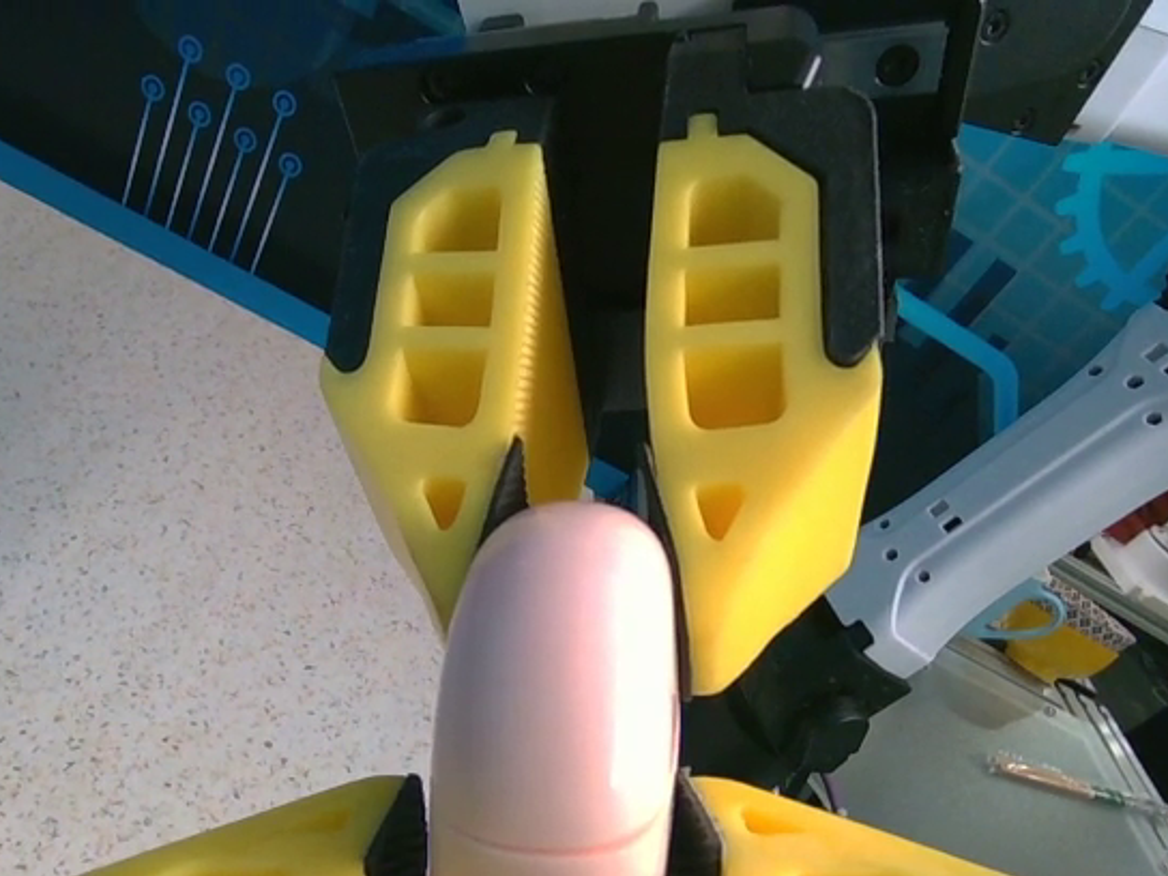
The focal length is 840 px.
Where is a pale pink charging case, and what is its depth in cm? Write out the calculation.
Location: (557, 720)
Edge pixels: (435, 755), (675, 771)
Size in the image = sqrt((675 - 435)^2 + (771 - 755)^2) = 241 px
Real size ≈ 2.0 cm
Depth = focal length * real size / size in the image = 840 * 2.0 / 241 = 7.0 cm
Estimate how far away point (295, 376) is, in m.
0.60
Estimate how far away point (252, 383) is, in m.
0.56
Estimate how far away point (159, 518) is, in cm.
44.2
